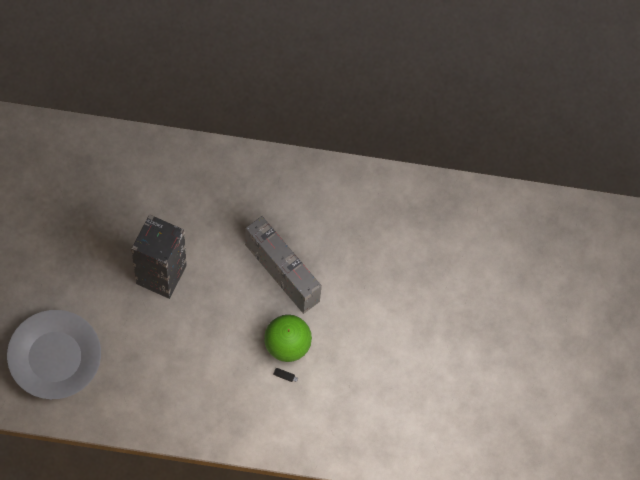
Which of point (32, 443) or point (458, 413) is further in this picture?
point (32, 443)

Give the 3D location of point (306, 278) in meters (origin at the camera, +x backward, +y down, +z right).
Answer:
(-3.532, 0.067, -0.023)

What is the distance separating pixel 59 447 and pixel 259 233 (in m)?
0.832

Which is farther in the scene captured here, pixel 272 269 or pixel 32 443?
pixel 32 443

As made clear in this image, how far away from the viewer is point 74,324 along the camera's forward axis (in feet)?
11.697

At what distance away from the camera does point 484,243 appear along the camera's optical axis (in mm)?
3662

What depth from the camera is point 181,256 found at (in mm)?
3537

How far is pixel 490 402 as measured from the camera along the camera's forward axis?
3558 millimetres

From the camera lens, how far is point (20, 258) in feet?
11.870

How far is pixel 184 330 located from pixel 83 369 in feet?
0.621

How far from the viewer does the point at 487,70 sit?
4.463m

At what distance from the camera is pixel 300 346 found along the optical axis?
3513 millimetres

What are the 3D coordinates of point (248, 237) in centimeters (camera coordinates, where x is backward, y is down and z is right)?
(-358.6, -0.4, -12.6)

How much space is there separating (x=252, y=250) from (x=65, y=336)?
1.188 feet

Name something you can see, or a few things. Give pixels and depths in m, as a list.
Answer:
- box (159,256): 3.434 m

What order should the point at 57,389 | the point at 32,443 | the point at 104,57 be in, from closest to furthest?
the point at 57,389, the point at 32,443, the point at 104,57

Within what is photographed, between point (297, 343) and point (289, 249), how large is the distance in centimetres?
16.7

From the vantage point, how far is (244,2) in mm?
4499
